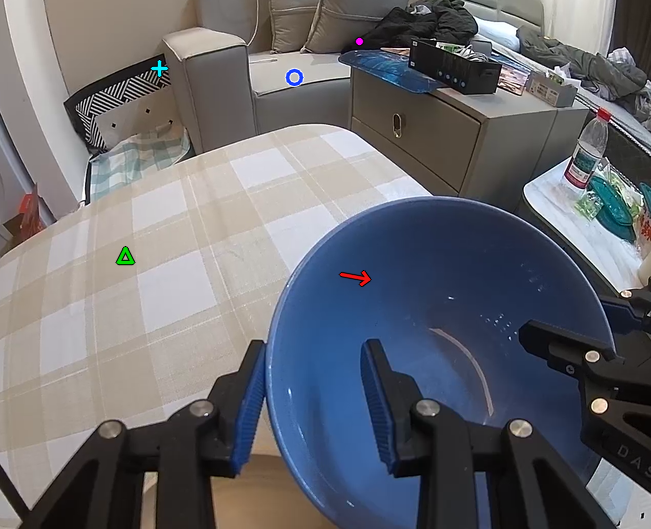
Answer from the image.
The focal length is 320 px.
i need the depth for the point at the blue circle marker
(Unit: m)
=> 0.911 m
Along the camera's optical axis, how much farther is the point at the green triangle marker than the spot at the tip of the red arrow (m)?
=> 0.146 m
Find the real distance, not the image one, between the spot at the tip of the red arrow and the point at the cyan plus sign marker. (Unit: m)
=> 1.584 m
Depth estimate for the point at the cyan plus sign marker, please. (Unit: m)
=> 1.136 m
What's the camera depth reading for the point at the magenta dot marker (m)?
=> 1.018 m
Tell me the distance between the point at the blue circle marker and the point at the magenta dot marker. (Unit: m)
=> 0.372 m
